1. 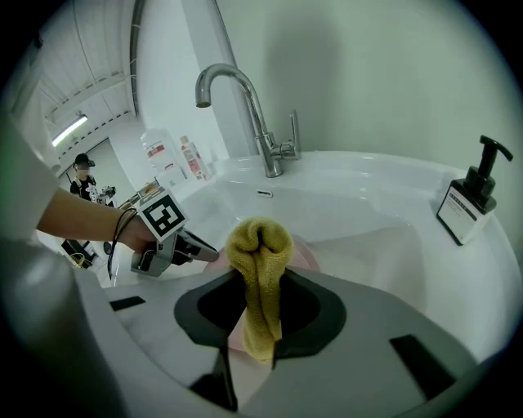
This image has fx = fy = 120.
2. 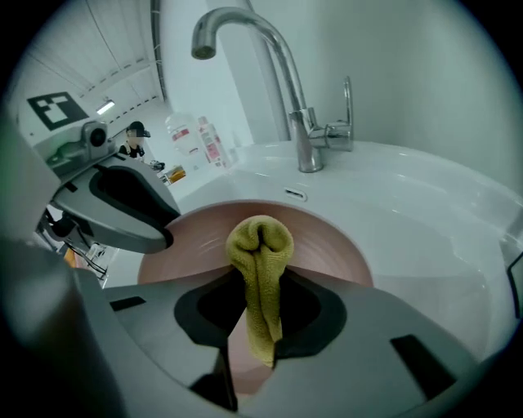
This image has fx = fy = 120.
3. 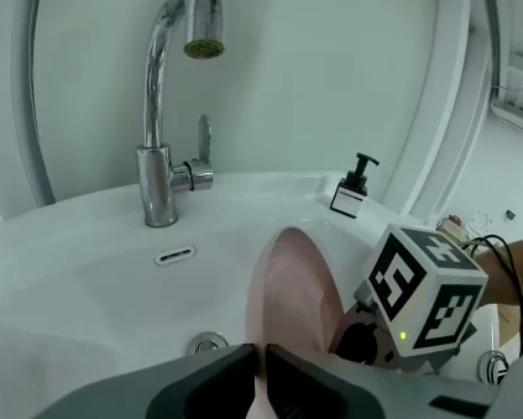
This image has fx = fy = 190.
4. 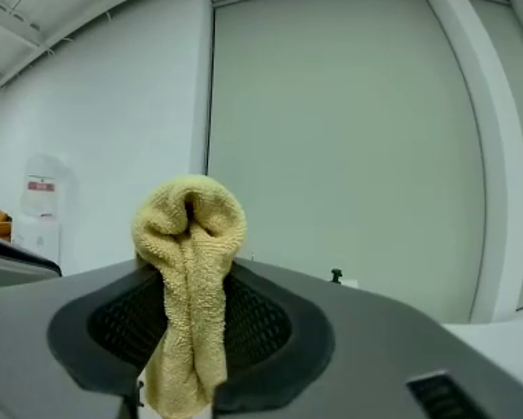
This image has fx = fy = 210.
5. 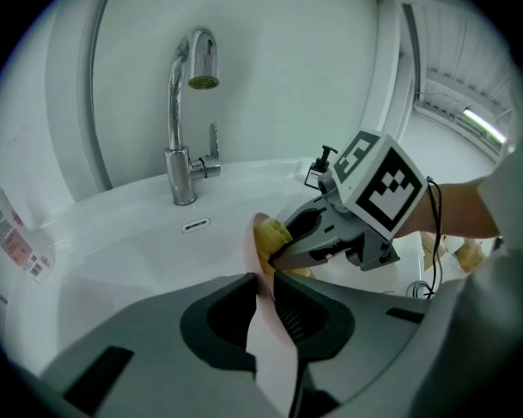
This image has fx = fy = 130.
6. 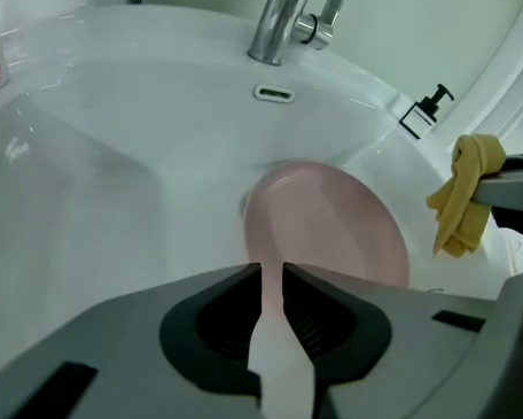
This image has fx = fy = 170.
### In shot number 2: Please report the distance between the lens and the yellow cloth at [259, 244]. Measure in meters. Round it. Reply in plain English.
0.08 meters or so.

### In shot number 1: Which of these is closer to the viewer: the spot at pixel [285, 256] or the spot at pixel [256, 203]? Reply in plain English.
The spot at pixel [285, 256] is closer.

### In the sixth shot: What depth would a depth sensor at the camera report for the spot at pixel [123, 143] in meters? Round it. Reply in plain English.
It's roughly 0.16 meters from the lens.

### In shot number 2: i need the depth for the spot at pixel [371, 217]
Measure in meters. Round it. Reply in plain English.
About 0.12 meters from the camera.

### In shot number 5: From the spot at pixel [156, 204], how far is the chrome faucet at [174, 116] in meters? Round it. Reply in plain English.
I get 0.17 meters.

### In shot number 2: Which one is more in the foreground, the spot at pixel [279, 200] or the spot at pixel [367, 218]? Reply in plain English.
The spot at pixel [367, 218] is nearer.

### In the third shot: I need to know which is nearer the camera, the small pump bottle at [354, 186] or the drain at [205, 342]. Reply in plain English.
It's the drain.

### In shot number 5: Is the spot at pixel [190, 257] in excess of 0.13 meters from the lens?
yes

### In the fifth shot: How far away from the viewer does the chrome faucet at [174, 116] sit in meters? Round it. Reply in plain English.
Depth: 0.14 meters.

